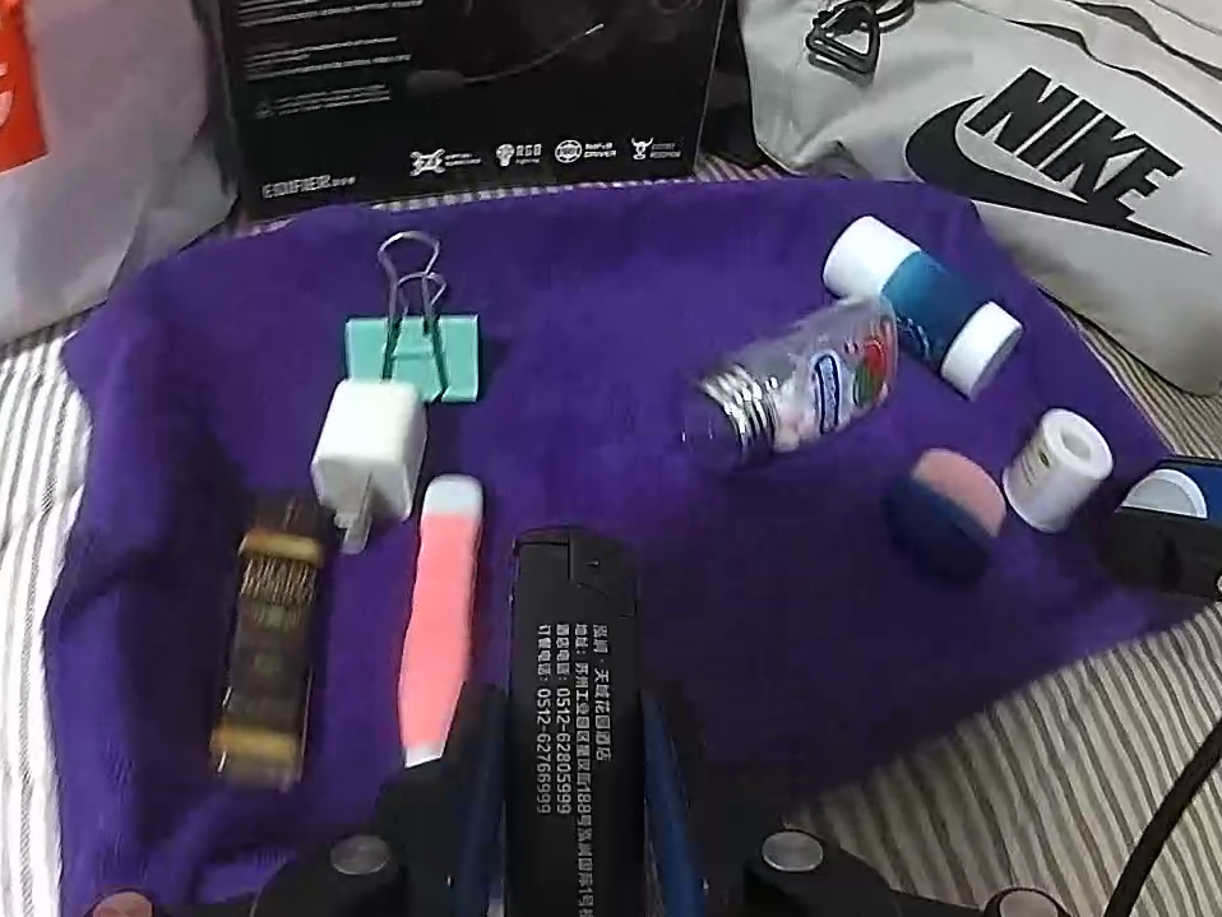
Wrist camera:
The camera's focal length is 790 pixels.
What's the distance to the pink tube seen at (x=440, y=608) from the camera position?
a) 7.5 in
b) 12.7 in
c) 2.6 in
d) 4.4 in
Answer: a)
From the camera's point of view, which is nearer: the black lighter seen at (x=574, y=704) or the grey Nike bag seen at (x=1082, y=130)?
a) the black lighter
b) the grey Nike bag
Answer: a)
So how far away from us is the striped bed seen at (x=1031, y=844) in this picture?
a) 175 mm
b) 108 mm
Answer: a)
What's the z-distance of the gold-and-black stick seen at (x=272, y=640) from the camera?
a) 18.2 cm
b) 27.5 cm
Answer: a)
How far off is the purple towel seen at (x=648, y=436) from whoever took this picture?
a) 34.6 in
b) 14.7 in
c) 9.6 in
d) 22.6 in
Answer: c)
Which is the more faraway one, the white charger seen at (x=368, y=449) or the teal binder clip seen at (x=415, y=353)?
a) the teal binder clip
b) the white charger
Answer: a)
